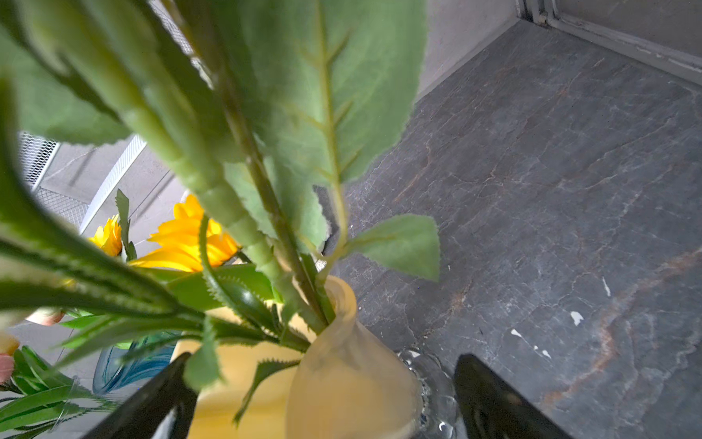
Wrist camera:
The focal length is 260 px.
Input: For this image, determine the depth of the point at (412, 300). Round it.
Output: 13 inches.
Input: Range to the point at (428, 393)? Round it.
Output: 11 inches.
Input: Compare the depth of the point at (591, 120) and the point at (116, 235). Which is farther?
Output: The point at (591, 120).
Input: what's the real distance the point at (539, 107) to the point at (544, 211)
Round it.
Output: 5 inches.
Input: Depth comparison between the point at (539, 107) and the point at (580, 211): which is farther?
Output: The point at (539, 107).
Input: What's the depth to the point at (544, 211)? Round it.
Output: 12 inches.
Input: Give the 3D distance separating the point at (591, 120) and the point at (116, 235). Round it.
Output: 20 inches.
